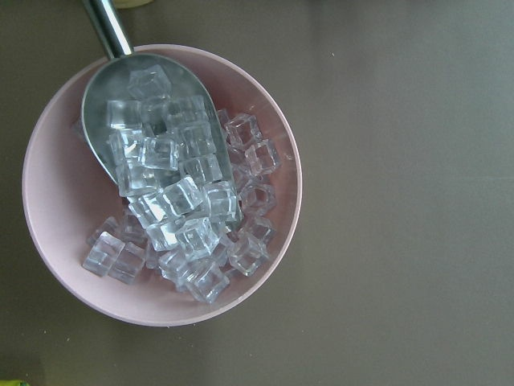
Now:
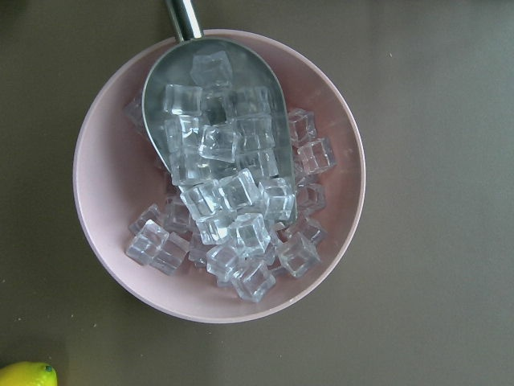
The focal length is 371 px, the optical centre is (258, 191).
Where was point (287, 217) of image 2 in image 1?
[233, 218]
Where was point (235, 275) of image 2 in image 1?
[189, 278]
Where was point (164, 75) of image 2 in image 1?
[103, 91]
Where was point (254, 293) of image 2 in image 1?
[209, 294]
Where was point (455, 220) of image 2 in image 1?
[409, 209]
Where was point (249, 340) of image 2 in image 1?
[219, 342]
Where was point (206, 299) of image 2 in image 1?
[164, 304]
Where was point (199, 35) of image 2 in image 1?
[129, 52]
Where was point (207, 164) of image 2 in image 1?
[153, 174]
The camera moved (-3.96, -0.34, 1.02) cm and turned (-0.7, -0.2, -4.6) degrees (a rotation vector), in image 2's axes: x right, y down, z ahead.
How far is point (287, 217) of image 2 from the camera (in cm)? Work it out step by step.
In image 1: (233, 218)
Lens distortion: small
With the camera's turn undone = (233, 218) rotated by (0.7, 0.2, 4.6) degrees = (232, 211)
Shift in x = 232 - 287 = -55 px
Pixels from centre = 232 - 258 = -26 px
Depth = (focal length * move right - pixels from centre * move ahead) / shift = (371 * (-3.96) - (-26) * 1.02) / (-55) = (-1469.16 - (-26.52)) / (-55) = -1442.64 / (-55) = 26.2 cm
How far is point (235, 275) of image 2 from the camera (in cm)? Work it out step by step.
In image 1: (189, 278)
Lens distortion: small
With the camera's turn undone = (189, 278) rotated by (0.7, 0.2, 4.6) degrees = (184, 267)
Shift in x = 184 - 235 = -51 px
Pixels from centre = 184 - 258 = -74 px
Depth = (focal length * move right - pixels from centre * move ahead) / shift = (371 * (-3.96) - (-74) * 1.02) / (-51) = (-1469.16 - (-75.48)) / (-51) = -1393.68 / (-51) = 27.3 cm
